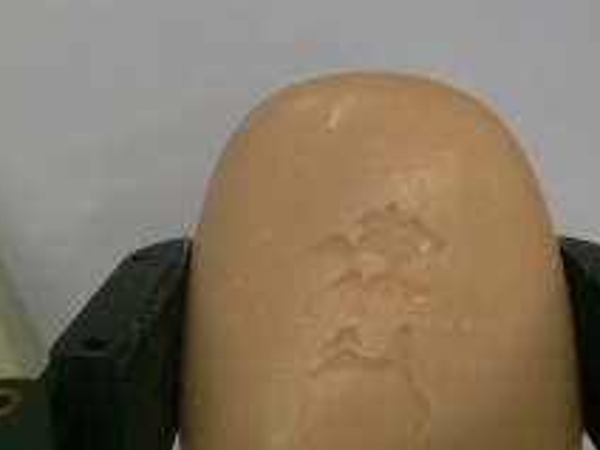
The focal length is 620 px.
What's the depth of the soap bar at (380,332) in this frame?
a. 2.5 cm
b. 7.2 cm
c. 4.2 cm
b
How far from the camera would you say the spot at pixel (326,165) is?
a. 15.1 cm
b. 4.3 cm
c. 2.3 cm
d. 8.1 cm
d
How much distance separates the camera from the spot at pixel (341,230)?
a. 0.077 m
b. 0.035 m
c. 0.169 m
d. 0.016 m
a
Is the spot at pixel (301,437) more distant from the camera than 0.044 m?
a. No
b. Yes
b
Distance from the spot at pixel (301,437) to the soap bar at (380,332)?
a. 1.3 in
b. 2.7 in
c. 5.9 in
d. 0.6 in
d
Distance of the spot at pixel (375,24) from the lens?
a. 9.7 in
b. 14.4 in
a
